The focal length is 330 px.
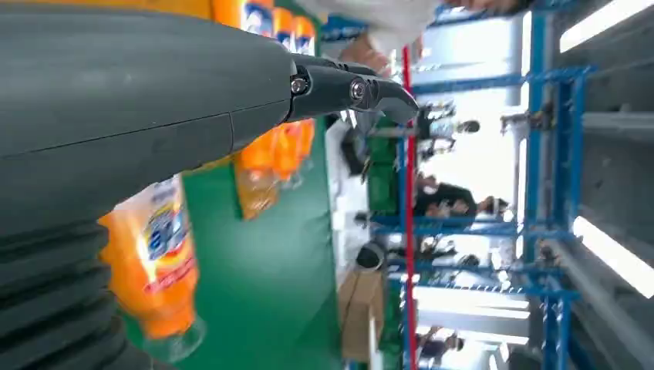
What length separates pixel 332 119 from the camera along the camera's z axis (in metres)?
1.023
